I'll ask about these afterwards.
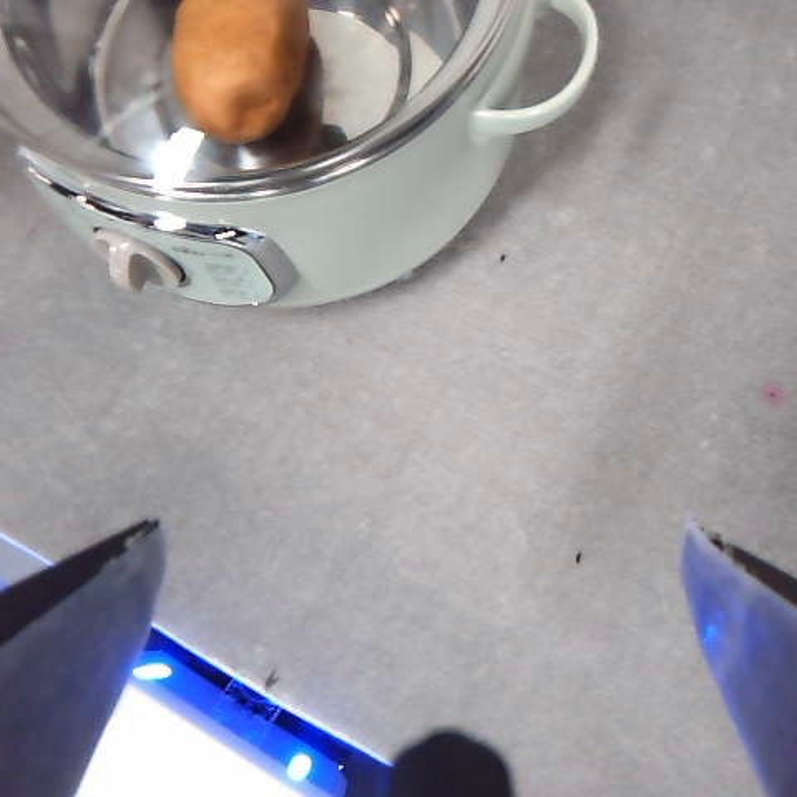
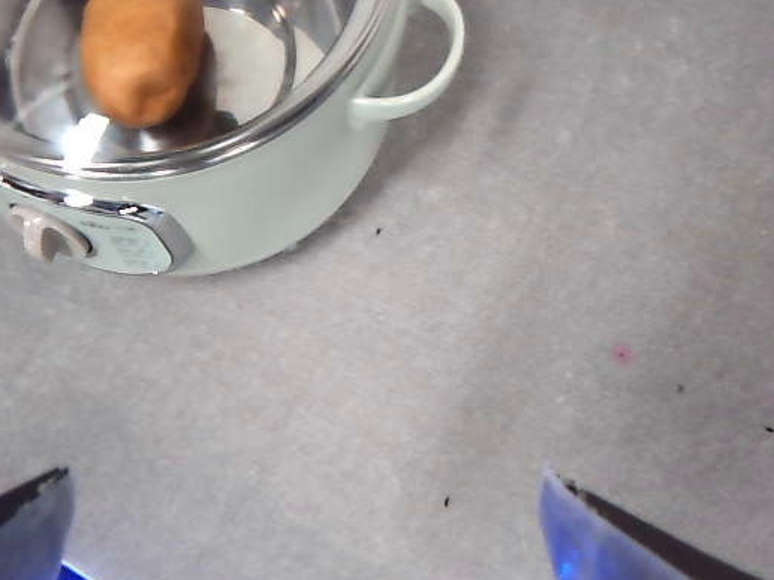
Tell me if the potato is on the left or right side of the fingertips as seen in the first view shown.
Left.
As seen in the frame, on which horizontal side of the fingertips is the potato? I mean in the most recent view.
Left.
